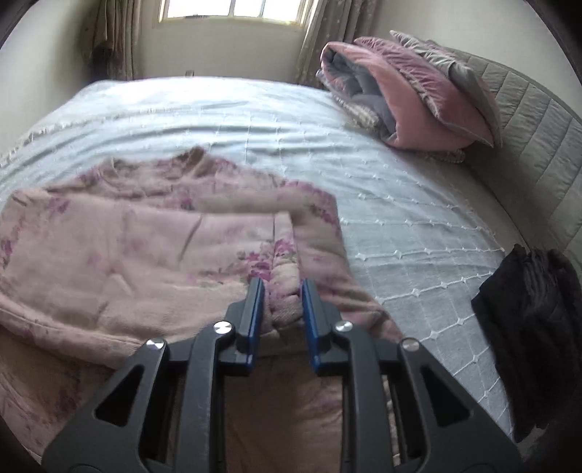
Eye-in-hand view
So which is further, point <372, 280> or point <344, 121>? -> point <344, 121>
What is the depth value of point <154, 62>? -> 1369 millimeters
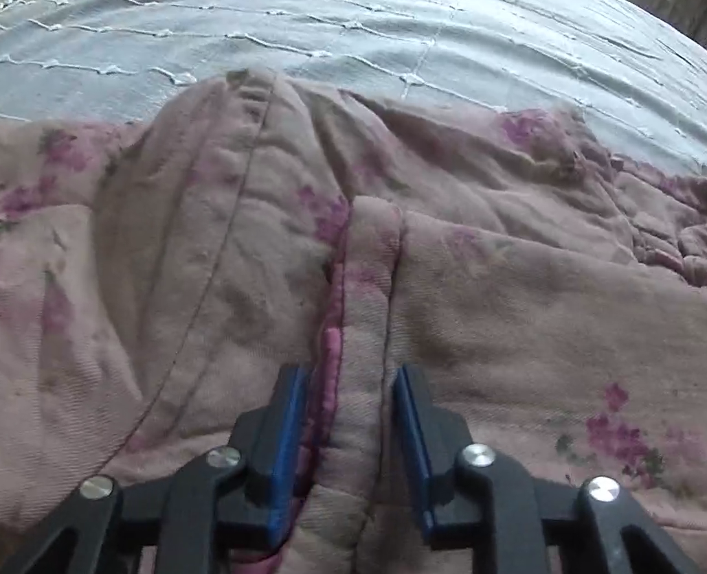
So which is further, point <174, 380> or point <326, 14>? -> point <326, 14>
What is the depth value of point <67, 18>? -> 281 millimeters
